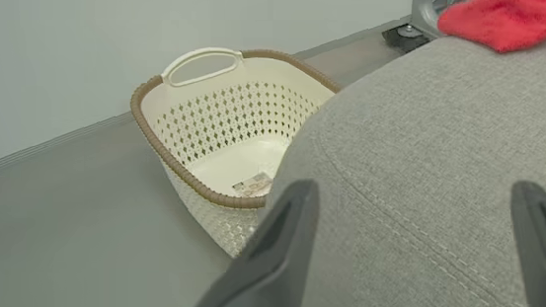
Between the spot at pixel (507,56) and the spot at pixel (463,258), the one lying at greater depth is the spot at pixel (507,56).
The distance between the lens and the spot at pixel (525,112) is 23.8 cm.
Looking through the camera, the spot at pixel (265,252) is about 9.0 cm away.
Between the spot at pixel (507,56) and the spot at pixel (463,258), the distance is 15.4 cm.
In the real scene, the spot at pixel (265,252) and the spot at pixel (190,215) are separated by 53.6 cm, point to point.
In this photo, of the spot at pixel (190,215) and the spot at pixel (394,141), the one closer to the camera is the spot at pixel (394,141).
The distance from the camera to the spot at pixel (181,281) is 54.5 cm.
